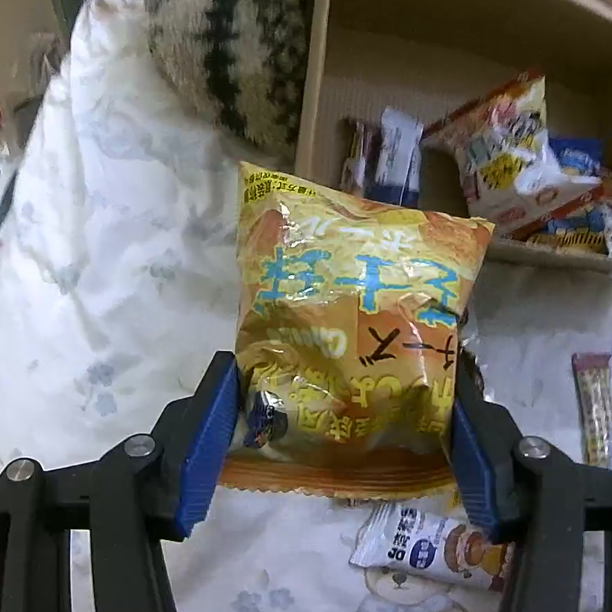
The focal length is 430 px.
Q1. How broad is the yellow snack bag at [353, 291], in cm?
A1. 5.4 centimeters

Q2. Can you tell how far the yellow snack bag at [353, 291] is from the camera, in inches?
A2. 4.0 inches

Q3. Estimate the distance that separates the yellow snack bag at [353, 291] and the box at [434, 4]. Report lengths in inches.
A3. 10.2 inches

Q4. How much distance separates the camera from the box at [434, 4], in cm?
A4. 26.4 centimeters

